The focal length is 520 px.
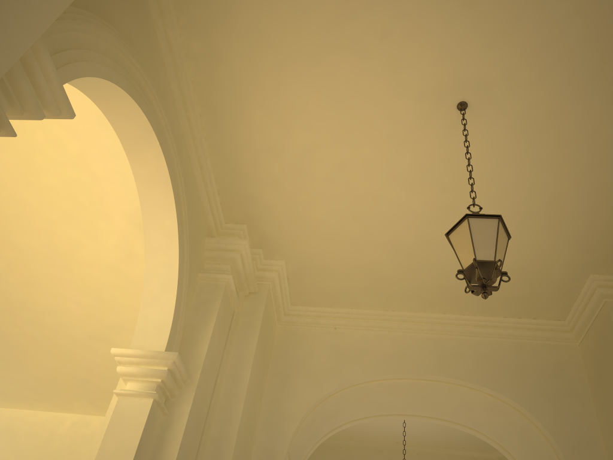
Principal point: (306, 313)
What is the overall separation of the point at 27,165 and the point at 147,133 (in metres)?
2.89

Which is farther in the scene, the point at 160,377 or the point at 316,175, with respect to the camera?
the point at 316,175

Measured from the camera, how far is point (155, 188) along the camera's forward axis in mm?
5239

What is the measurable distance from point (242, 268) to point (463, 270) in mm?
3474

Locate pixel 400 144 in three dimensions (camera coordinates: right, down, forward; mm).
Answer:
(1020, -1846, 5709)

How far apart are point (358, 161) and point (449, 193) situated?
116cm

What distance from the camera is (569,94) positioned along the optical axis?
5.07 meters

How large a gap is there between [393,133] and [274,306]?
125 inches

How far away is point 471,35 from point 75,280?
21.9 ft

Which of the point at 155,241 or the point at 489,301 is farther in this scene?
the point at 489,301

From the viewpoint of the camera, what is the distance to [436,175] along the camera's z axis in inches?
235

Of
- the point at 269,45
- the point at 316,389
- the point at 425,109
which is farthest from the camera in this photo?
the point at 316,389

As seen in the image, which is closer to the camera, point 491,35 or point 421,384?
point 491,35

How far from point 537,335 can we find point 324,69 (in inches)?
193

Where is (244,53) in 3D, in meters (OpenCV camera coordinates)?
(-0.61, -2.55, 5.13)

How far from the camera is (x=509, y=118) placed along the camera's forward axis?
5.33 metres

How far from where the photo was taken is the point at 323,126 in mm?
5653

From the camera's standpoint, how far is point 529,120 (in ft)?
17.5

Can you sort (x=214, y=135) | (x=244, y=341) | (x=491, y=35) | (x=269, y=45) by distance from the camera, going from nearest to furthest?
(x=491, y=35) < (x=269, y=45) < (x=214, y=135) < (x=244, y=341)

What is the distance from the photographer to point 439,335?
7.87 meters

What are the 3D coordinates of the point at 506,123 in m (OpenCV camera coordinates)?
(2.05, -1.95, 5.38)

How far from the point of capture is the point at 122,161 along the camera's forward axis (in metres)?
6.46

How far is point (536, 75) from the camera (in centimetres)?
497
